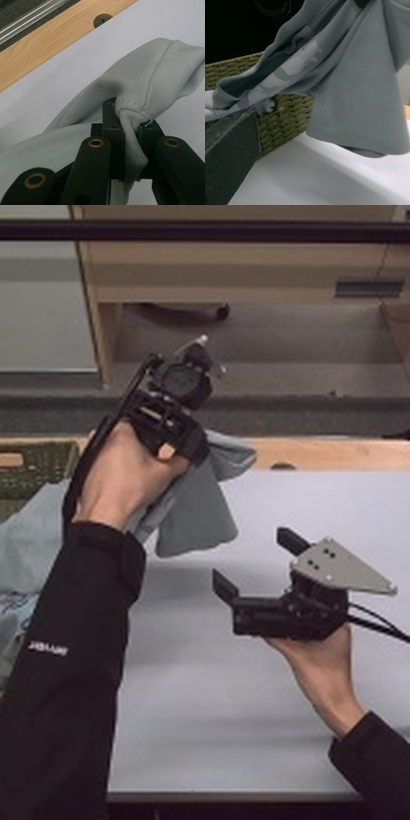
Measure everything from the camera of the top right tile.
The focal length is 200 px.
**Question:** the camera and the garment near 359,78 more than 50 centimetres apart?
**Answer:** no

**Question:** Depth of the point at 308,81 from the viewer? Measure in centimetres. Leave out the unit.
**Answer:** 23.3

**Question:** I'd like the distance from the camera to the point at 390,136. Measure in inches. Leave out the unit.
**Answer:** 7.3

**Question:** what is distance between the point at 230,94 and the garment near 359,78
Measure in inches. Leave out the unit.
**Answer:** 4.9

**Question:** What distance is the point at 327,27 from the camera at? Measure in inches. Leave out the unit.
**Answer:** 7.5

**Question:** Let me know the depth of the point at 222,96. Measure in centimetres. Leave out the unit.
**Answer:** 19.4

